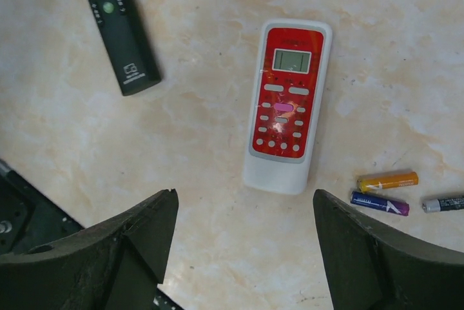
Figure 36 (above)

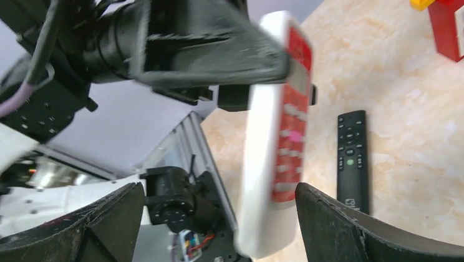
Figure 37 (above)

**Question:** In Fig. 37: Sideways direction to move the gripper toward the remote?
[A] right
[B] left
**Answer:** [A] right

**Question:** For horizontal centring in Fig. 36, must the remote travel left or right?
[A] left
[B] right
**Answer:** [B] right

